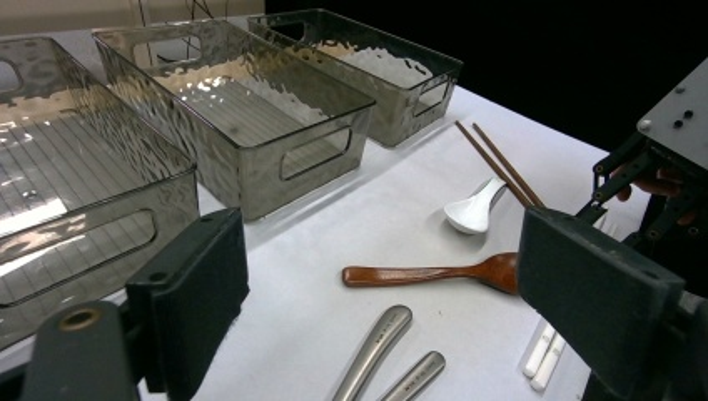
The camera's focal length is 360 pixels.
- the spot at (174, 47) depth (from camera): 17.2 inches.
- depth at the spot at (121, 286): 9.3 inches.
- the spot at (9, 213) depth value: 10.6 inches.
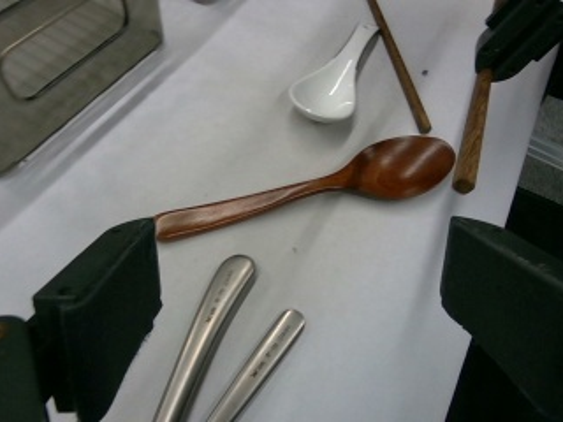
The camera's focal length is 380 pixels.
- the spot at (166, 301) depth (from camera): 7.4 inches.
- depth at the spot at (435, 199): 9.4 inches.
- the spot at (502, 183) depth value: 9.9 inches.
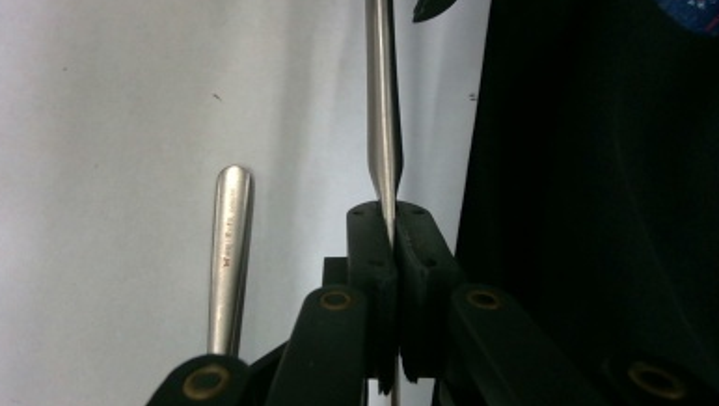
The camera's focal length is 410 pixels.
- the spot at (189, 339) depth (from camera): 6.1 inches.
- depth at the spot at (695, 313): 6.5 inches.
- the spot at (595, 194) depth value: 7.0 inches.
